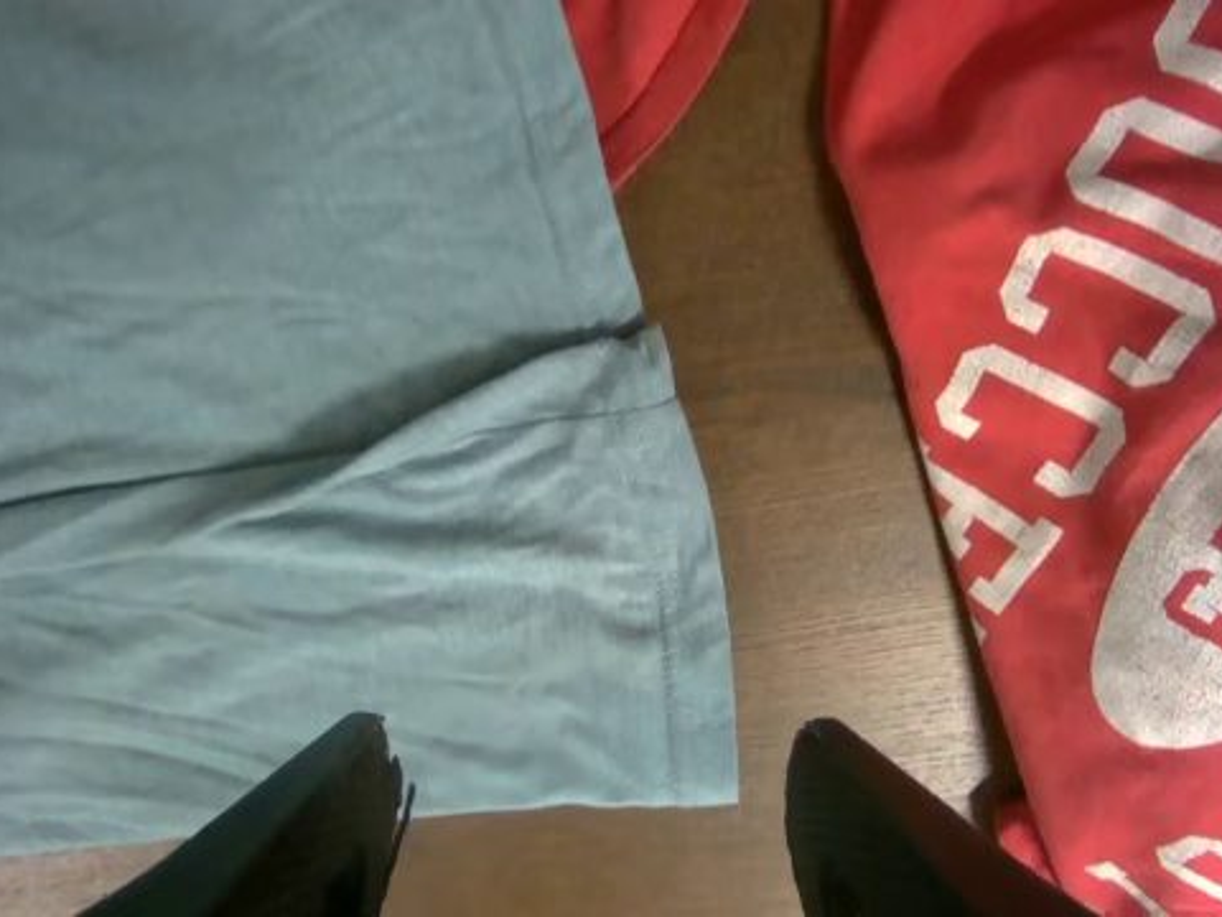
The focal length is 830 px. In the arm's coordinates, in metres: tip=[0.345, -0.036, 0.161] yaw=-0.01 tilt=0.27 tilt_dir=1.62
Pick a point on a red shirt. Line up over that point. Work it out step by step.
Red shirt: at (1159, 383)
Where the gripper would land: (600, 483)
Error right in the image ≈ 0.147 m
Error up in the image ≈ 0.034 m
Image right, in the arm's axes = (cos(yaw), sin(yaw)) = (cos(-0.01), sin(-0.01)) = (1.000, -0.010)
Image up, in the arm's axes = (-sin(yaw), cos(yaw)) = (0.010, 1.000)
Move = error right * image right + error up * image up = 0.147 * (1.000, -0.010) + 0.034 * (0.010, 1.000) = (0.147, 0.033) m
Goal = tip + move = (0.345, -0.036) + (0.147, 0.033) = (0.492, -0.003) m
Distance to move = sqrt(0.147^2 + 0.033^2) = 0.151 m
Lined up before the move (within 0.02 m)? 0.151 >= 0.02, so no
